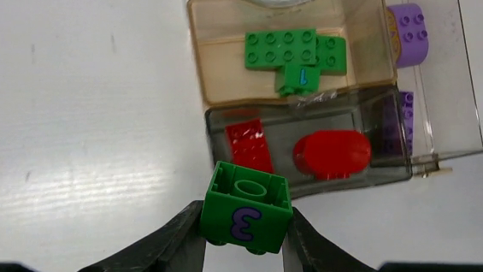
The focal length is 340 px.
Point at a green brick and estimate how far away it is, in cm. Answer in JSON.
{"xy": [269, 49], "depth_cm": 29.6}
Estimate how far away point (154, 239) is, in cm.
9.5
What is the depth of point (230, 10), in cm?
27.0
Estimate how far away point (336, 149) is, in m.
0.293
